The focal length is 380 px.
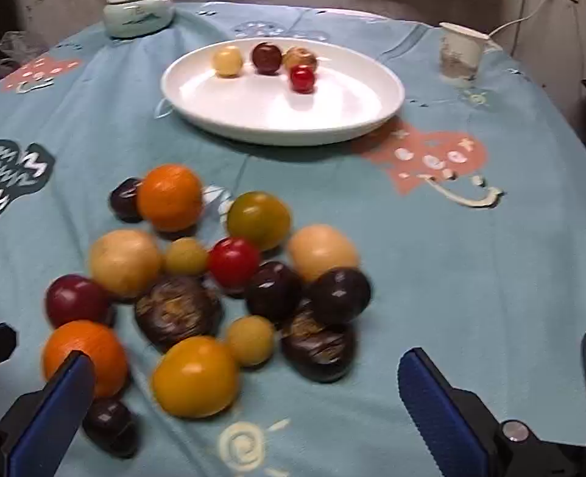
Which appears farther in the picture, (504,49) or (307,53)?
(504,49)

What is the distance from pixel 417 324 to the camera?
211mm

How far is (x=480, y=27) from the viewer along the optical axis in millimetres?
985

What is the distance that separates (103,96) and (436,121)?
15.53 inches

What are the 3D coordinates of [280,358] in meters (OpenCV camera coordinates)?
(-0.006, 0.064, 0.193)

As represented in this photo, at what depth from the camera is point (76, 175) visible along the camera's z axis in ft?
0.949

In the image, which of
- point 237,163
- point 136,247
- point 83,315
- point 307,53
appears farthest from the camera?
point 307,53

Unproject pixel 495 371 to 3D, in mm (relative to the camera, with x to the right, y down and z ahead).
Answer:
(121, 76, 188)

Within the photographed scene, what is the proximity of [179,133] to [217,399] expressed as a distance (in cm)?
26.5

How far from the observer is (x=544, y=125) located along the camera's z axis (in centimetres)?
39.2

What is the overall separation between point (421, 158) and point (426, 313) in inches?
6.71

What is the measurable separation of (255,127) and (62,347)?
0.214 metres

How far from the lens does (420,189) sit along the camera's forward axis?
29.6 cm

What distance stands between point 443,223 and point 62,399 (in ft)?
0.871

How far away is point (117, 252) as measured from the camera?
19.8 cm

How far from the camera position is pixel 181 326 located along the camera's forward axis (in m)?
0.182

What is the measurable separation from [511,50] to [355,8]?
1.790ft

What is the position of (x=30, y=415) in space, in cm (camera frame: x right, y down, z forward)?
(-6.0, 4.2, 6.5)

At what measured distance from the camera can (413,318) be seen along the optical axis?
0.214 meters

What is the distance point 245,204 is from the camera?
9.03 inches

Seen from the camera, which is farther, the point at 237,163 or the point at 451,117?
the point at 451,117

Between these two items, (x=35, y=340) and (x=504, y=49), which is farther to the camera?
(x=504, y=49)

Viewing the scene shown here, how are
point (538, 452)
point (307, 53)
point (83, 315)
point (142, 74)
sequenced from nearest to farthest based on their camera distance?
point (538, 452) < point (83, 315) < point (307, 53) < point (142, 74)
